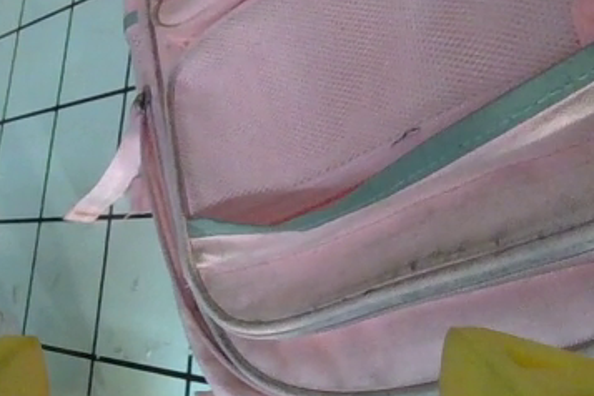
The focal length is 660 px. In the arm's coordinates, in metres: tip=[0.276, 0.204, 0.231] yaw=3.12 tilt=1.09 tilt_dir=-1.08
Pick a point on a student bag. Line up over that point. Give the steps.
Student bag: pixel (442, 52)
Where the gripper would land: (557, 384)
Error right in the image: about -0.017 m
Error up in the image: about 0.110 m
Image right, in the arm's axes = (cos(yaw), sin(yaw)) = (cos(3.12), sin(3.12)) = (-1.000, 0.022)
Image up, in the arm's axes = (-sin(yaw), cos(yaw)) = (-0.022, -1.000)
Move = error right * image right + error up * image up = -0.017 * (-1.000, 0.022) + 0.110 * (-0.022, -1.000) = (0.015, -0.110) m
Target = tip + move = (0.276, 0.204) + (0.015, -0.110) = (0.291, 0.094) m
Distance to move = sqrt(0.015^2 + (-0.110)^2) = 0.111 m
Lined up before moving (within 0.02 m)? 0.111 >= 0.02, so no
